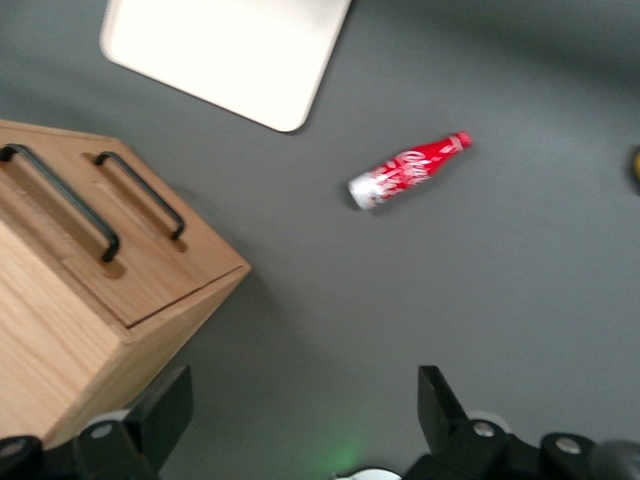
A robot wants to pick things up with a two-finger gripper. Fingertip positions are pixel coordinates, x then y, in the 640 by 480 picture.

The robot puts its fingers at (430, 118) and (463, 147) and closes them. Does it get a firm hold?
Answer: No

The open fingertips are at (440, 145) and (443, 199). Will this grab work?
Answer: No

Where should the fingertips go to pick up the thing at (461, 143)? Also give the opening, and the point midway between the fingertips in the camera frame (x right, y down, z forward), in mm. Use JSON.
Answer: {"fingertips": [[398, 147], [419, 188]], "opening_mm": 72, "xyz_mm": [134, -114, 607]}

